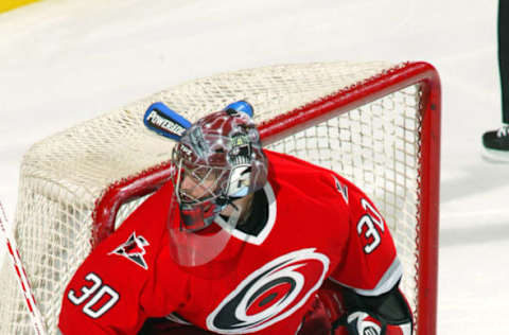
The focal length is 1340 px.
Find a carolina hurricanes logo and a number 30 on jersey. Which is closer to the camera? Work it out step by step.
Carolina hurricanes logo: at (134, 249), depth ≈ 334.9 cm
Number 30 on jersey: at (370, 227), depth ≈ 370.2 cm
Depths: 334.9 < 370.2
Closer to the camera: carolina hurricanes logo
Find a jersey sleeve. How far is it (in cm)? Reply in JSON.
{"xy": [367, 249], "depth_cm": 369.0}
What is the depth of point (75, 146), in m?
3.852
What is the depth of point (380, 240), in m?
3.736
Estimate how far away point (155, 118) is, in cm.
377.4
